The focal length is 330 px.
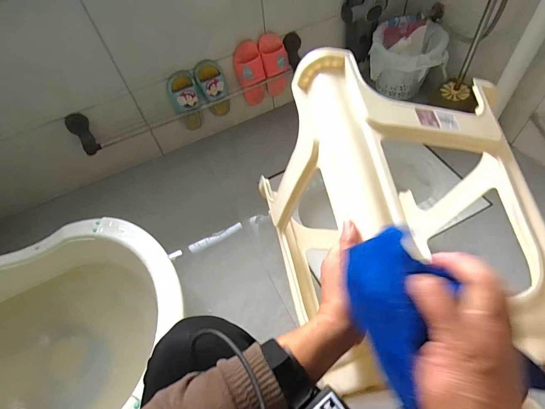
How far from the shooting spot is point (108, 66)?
0.94 meters

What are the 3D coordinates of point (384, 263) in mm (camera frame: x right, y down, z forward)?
(98, 52, 291)

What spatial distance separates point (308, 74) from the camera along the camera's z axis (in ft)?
1.72

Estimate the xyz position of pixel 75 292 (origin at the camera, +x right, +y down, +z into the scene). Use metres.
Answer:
(-0.714, 0.319, 1.200)

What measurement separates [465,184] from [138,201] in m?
0.98

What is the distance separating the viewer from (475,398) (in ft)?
0.73

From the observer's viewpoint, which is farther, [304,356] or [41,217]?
[41,217]

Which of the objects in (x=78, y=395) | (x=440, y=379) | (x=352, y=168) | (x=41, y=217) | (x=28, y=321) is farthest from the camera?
(x=41, y=217)

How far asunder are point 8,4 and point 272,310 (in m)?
1.11

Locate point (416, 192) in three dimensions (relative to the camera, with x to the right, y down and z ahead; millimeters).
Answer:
(474, -39, 1089)

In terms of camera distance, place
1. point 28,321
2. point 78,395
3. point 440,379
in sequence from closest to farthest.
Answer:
point 440,379
point 78,395
point 28,321

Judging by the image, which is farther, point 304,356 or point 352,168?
point 352,168

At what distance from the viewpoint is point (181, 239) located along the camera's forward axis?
3.911 feet

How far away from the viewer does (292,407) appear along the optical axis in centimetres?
31.6

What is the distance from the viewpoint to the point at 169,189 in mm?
1210

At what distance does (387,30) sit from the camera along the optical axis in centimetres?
119.6

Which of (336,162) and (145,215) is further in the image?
(145,215)

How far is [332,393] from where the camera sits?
316 mm

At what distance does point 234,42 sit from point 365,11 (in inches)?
17.68

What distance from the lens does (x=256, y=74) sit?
1.09m

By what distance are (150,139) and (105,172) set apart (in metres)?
0.18

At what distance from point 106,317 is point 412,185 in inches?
49.92

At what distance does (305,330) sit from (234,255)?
0.63 meters
